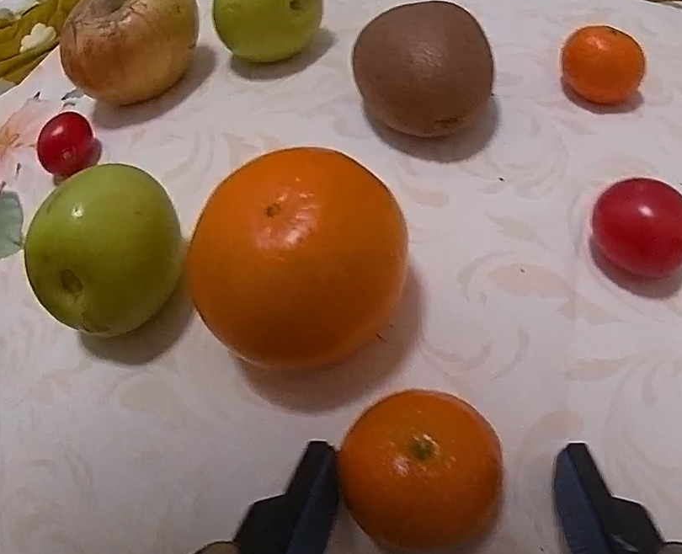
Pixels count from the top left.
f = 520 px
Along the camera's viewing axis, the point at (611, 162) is 17.0 centimeters out.
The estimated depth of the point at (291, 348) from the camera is 11.9 centimeters.
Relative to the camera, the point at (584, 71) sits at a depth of 17.7 centimeters.
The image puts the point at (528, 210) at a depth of 16.3 centimeters.
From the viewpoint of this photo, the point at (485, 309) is 14.6 centimeters away.
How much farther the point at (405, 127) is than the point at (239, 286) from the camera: 6.3 centimeters.
